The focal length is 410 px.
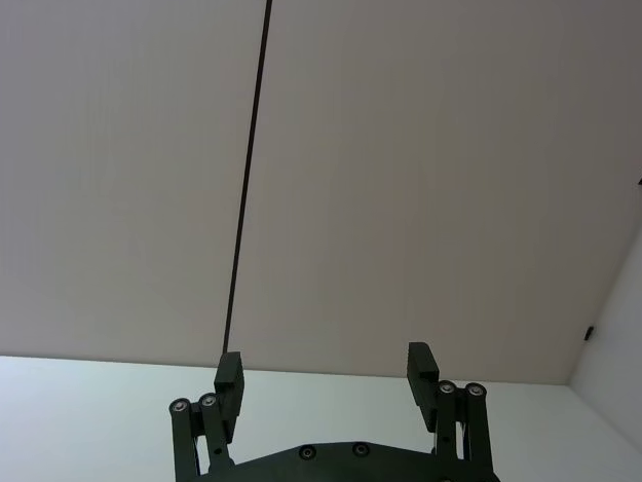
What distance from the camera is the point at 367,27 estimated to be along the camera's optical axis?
312mm

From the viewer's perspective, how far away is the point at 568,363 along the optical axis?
468mm

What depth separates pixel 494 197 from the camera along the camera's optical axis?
0.378m

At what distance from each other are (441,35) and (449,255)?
19.5 centimetres

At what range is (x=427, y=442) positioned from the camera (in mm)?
364

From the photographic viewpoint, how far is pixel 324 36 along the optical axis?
0.311 meters

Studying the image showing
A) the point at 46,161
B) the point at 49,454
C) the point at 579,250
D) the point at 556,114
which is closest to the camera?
the point at 49,454

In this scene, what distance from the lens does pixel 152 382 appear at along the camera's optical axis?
14.59 inches

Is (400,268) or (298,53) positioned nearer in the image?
(298,53)

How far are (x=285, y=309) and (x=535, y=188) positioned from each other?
26.4cm

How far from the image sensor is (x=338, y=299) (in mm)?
397

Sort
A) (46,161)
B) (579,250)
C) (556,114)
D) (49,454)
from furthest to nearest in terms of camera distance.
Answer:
(579,250)
(556,114)
(46,161)
(49,454)

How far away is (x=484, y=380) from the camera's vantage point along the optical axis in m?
0.461

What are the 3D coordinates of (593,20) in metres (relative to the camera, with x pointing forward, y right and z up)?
(0.331, 0.223, 0.181)

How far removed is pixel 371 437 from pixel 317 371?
0.298ft

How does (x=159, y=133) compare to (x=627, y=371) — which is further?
(x=627, y=371)

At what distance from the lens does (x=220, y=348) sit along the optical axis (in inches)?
15.75

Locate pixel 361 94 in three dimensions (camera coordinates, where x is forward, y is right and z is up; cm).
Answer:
(33.0, 3.3, 12.0)

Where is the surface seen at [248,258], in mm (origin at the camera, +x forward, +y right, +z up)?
(369, -67, -16)

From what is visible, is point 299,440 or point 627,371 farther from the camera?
point 627,371

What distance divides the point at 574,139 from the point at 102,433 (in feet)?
1.548

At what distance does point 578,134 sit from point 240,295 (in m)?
0.343

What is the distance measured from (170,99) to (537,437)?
1.492ft
